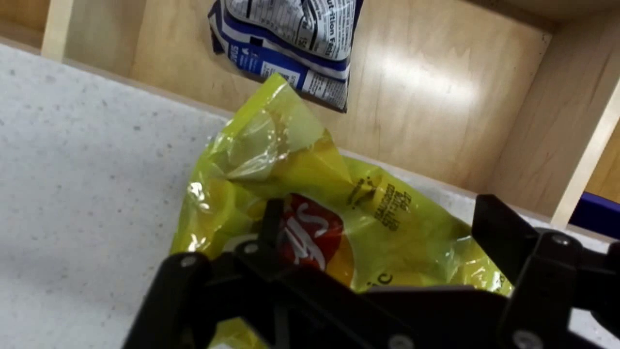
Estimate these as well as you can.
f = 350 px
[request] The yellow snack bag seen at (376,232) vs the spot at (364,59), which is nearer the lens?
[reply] the yellow snack bag seen at (376,232)
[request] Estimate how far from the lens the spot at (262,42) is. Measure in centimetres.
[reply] approx. 26.0 centimetres
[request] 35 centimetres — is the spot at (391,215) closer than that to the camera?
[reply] yes
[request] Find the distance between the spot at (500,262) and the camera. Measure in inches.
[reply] approx. 5.4 inches
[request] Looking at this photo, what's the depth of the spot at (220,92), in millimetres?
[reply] approx. 314 millimetres
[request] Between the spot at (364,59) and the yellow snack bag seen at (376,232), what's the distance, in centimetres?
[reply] approx. 20.4 centimetres
